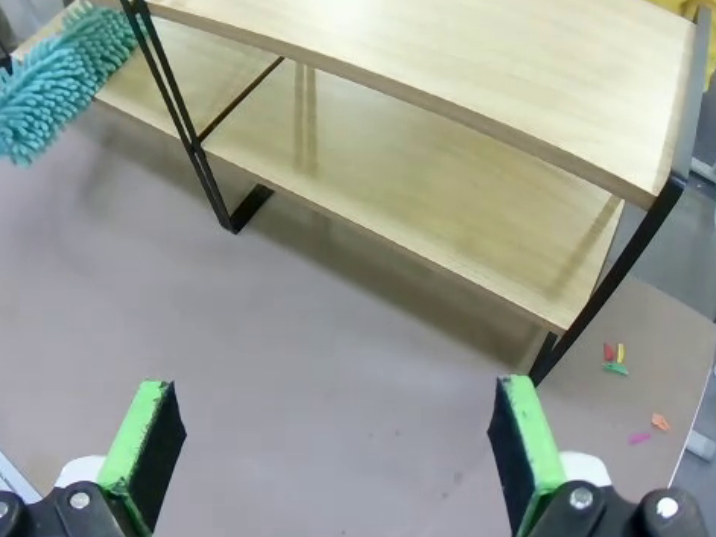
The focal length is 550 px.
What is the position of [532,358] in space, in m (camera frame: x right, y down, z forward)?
(0.179, 0.091, 0.544)

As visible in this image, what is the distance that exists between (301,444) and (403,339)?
146mm

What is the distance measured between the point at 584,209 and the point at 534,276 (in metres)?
0.085

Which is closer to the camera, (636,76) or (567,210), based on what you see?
(636,76)

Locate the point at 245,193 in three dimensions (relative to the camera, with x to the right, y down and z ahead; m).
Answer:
(-0.130, -0.087, 0.632)

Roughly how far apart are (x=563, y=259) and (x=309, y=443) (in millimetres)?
288

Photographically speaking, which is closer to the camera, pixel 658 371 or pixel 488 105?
pixel 488 105

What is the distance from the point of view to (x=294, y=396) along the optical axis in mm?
532

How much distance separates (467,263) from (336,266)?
7.84 inches

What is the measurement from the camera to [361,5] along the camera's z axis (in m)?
0.325

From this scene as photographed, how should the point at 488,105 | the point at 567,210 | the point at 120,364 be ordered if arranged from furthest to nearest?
the point at 120,364, the point at 567,210, the point at 488,105

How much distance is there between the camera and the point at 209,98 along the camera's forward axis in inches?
20.97

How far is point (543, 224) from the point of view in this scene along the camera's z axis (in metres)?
0.438

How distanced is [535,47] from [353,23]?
11.1 centimetres

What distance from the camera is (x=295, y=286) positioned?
585 mm

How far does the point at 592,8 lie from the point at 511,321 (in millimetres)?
330

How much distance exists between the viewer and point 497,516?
47.3 cm

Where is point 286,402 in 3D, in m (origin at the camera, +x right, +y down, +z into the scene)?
(-0.068, 0.132, 0.531)

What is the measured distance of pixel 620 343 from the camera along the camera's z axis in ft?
1.782

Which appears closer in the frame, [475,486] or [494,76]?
[494,76]

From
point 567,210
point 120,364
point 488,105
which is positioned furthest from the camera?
point 120,364

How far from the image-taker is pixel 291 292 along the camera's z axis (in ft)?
1.907

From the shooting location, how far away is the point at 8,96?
434 mm
